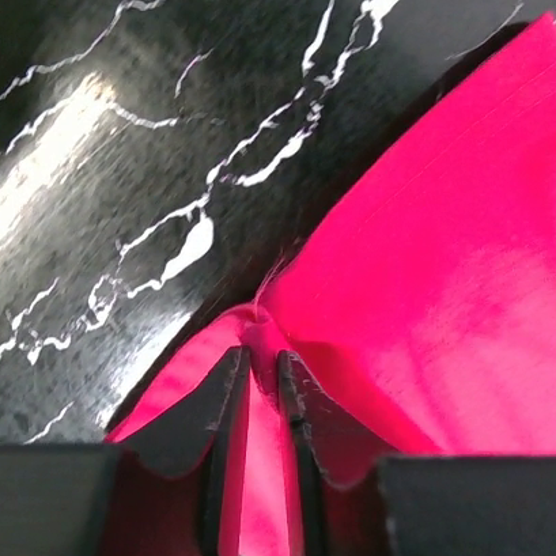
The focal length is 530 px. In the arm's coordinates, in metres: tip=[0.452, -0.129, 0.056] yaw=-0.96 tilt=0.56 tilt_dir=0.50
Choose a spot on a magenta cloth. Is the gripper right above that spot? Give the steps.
Magenta cloth: at (495, 299)
Going straight down, the gripper lands at: (259, 341)
Error right in the picture: about 0.082 m
Error up in the picture: about 0.009 m
Picture right, in the arm's axes = (cos(yaw), sin(yaw)) = (cos(-0.96), sin(-0.96)) = (0.574, -0.819)
Picture up, in the arm's axes = (-sin(yaw), cos(yaw)) = (0.819, 0.574)
Move = error right * picture right + error up * picture up = 0.082 * (0.574, -0.819) + 0.009 * (0.819, 0.574) = (0.054, -0.062) m
Goal = tip + move = (0.452, -0.129) + (0.054, -0.062) = (0.506, -0.191) m
Distance to move = sqrt(0.054^2 + (-0.062)^2) = 0.082 m
Lined up (within 0.02 m)? 0.082 >= 0.02, so no
